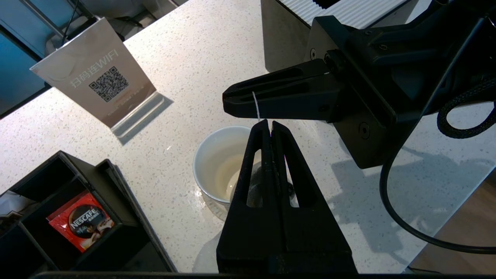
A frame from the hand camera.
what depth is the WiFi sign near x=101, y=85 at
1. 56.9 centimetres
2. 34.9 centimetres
2
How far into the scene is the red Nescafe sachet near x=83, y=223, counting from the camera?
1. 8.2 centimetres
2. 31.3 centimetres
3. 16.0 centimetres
2
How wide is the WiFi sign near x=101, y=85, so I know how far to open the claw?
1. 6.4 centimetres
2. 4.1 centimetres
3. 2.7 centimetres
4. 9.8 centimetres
4
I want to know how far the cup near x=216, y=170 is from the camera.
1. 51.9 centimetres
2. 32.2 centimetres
2
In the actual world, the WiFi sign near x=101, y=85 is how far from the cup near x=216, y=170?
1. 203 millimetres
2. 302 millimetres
1
